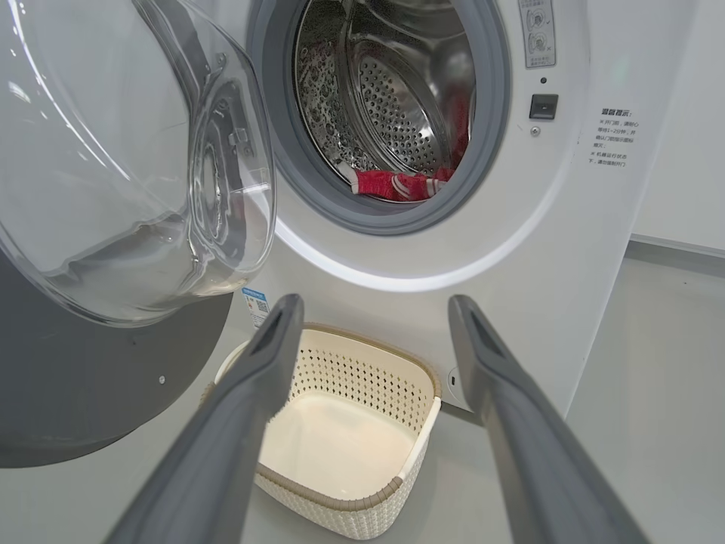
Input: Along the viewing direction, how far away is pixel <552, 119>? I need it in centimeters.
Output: 33
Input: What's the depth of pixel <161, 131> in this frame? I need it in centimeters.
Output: 26
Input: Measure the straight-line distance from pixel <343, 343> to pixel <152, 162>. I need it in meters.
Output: 0.37
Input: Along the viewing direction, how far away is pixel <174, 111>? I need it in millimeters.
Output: 274
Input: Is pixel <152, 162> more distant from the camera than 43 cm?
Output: No
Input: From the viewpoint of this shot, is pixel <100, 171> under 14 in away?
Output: Yes
